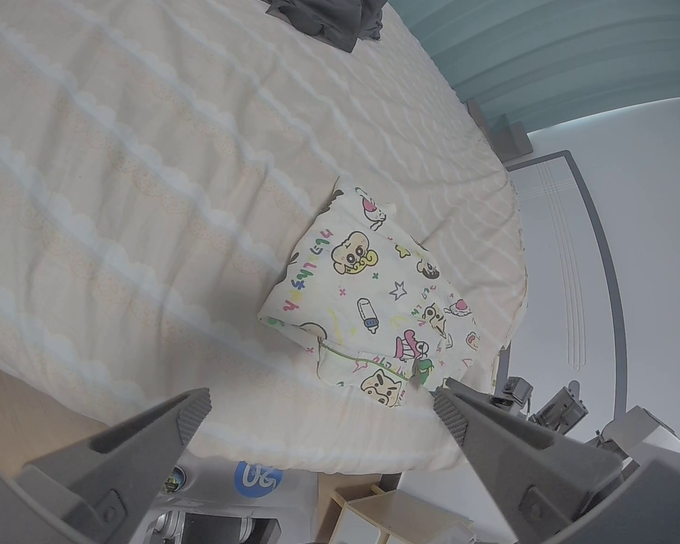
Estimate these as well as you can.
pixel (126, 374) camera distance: 12 centimeters
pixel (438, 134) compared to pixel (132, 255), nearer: Pixel (132, 255)
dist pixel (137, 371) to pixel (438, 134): 78 centimeters
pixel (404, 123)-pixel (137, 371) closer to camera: Pixel (137, 371)
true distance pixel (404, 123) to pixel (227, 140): 40 centimeters
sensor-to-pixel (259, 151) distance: 22 centimeters
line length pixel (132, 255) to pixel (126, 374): 8 centimeters
